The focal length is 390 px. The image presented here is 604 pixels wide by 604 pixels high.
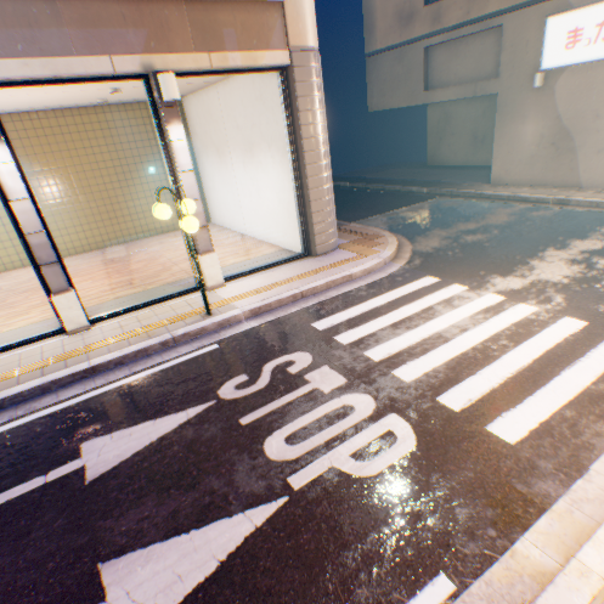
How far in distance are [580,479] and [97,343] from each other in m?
7.54

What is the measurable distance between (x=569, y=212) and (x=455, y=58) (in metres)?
8.77

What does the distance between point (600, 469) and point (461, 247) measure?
7.43 m

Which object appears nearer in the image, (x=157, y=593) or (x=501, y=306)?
(x=157, y=593)

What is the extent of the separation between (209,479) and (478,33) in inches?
717

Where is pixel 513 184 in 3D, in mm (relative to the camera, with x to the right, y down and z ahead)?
(8453, -4646, 15523)

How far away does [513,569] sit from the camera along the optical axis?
2849 mm

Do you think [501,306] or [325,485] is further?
[501,306]

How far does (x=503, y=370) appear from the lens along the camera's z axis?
520 centimetres

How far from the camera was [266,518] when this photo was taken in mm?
3633

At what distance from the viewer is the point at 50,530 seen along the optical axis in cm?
389

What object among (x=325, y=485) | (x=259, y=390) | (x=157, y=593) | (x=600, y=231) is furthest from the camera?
(x=600, y=231)

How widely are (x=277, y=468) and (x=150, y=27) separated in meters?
7.64

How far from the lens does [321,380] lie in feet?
18.3

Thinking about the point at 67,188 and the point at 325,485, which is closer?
the point at 325,485

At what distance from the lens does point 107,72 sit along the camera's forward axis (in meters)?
7.11

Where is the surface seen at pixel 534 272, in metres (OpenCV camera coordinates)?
(4.90, -0.59, 8.04)

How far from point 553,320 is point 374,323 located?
2.92 m

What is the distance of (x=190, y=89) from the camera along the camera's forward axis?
11.9 m

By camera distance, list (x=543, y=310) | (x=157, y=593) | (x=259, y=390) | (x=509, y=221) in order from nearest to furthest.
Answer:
(x=157, y=593)
(x=259, y=390)
(x=543, y=310)
(x=509, y=221)

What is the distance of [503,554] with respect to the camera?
296 centimetres

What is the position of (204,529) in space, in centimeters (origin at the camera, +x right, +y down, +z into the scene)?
(-93, 219, 363)

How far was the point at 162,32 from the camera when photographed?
7.38m
